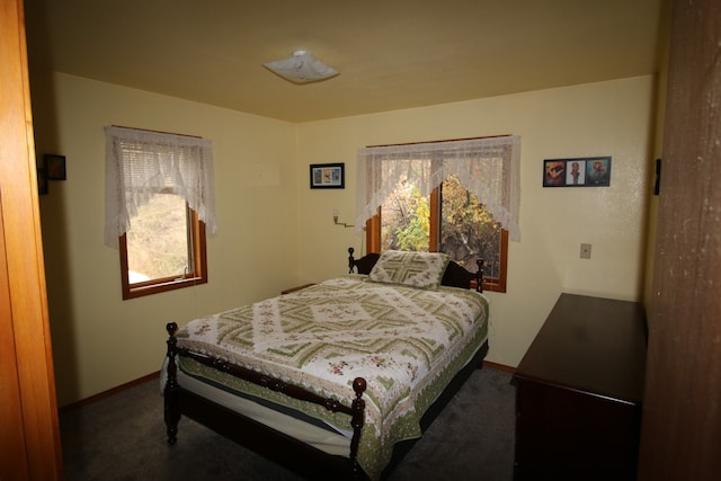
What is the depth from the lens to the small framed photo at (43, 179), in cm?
254.7
